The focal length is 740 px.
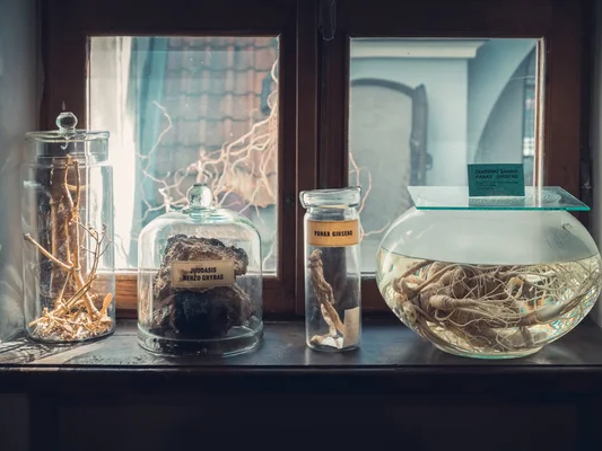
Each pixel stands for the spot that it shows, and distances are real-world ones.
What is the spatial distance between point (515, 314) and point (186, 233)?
0.58m

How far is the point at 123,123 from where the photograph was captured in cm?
143

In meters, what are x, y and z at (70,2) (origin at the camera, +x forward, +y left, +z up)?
(1.40, 0.44, 0.42)

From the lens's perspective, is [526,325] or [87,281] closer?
[526,325]

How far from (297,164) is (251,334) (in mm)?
337

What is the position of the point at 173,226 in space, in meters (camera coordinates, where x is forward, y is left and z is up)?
(1.32, 0.23, 0.00)

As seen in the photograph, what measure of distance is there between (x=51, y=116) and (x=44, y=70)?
0.09m

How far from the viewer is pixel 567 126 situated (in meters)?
1.39

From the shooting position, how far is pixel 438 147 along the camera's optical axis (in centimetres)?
142

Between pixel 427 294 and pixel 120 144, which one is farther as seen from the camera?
pixel 120 144

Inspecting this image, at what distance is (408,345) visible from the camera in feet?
4.20

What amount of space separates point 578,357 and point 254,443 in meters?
0.55

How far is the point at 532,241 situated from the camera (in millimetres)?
1130

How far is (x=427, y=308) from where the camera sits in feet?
3.76

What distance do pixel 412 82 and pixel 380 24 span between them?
126 millimetres

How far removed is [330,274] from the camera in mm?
1258

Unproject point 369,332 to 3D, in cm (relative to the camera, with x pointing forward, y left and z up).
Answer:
(137, -13, -20)

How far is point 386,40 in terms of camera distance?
1410 mm

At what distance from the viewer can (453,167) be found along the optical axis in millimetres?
1422

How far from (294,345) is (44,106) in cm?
66
